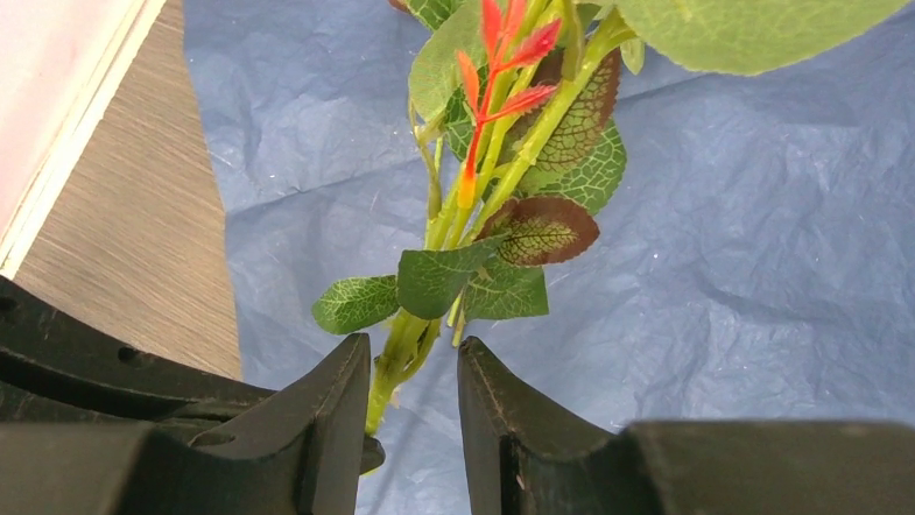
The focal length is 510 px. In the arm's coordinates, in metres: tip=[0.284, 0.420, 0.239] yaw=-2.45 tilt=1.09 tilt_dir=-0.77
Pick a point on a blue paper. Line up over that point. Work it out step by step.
Blue paper: pixel (737, 302)
Going straight down, the gripper lands at: (410, 346)
Offset right in the image: about 0.171 m
Offset up in the image: about 0.044 m
Image right, in the arm's axes = (cos(yaw), sin(yaw)) = (cos(-2.45), sin(-2.45)) = (-0.770, -0.638)
Image up, in the arm's axes = (-sin(yaw), cos(yaw)) = (0.638, -0.770)
Move = offset right * image right + offset up * image up = 0.171 * (-0.770, -0.638) + 0.044 * (0.638, -0.770) = (-0.104, -0.143) m
Target = tip + move = (0.284, 0.420) + (-0.104, -0.143) = (0.180, 0.277) m
Length of the move = sqrt((-0.104)^2 + (-0.143)^2) = 0.177 m
Already lined up (within 0.02 m)? 0.177 >= 0.02, so no
